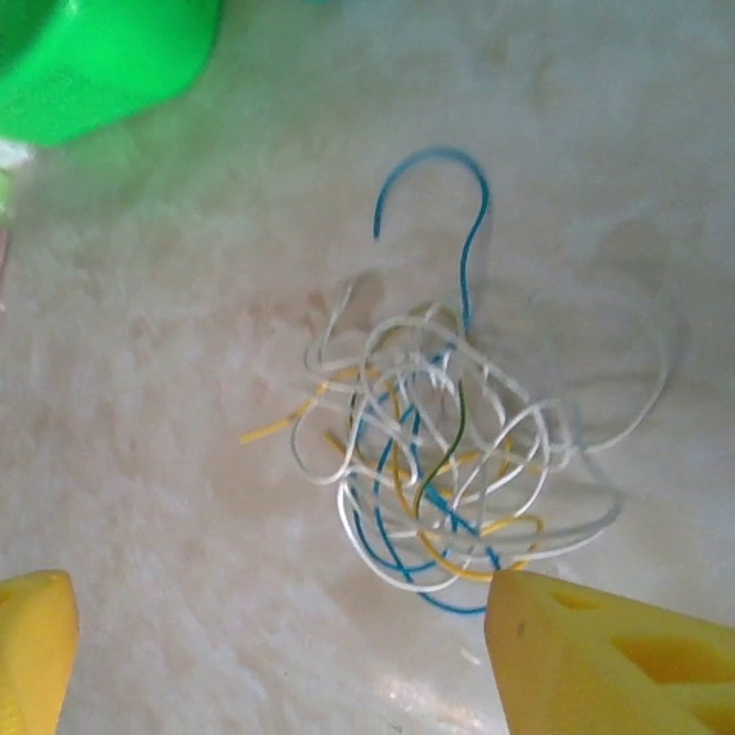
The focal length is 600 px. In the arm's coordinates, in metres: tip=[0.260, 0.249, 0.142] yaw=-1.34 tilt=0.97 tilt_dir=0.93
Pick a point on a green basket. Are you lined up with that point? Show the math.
Green basket: pixel (39, 72)
Going straight down, the gripper lands at: (562, 558)
Offset right in the picture ≈ -0.178 m
Offset up in the picture ≈ 0.217 m
Picture right, in the arm's axes = (cos(yaw), sin(yaw)) = (cos(-1.34), sin(-1.34)) = (0.229, -0.973)
Picture up, in the arm's axes = (-sin(yaw), cos(yaw)) = (0.973, 0.229)
Move = offset right × picture right + offset up × picture up = -0.178 × (0.229, -0.973) + 0.217 × (0.973, 0.229) = (0.170, 0.223) m
Goal = tip + move = (0.260, 0.249) + (0.170, 0.223) = (0.430, 0.472) m
Distance to move = √(0.170² + 0.223²) = 0.280 m
Lined up (within 0.02 m)? 0.280 ≥ 0.02, so no
